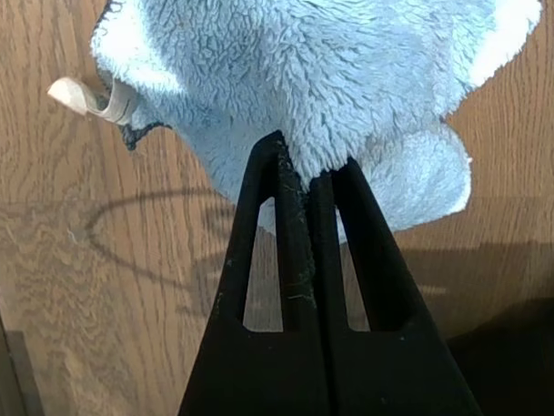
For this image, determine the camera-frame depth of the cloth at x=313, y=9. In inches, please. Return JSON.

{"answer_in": 5.4}

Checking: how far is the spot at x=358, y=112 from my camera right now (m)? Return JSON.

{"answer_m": 0.134}

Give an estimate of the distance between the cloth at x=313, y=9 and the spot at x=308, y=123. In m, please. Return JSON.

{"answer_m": 0.028}

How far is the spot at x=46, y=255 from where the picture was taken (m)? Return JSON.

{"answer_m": 0.538}

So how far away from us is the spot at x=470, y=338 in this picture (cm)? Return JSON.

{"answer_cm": 59.5}

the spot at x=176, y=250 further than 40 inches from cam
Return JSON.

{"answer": false}

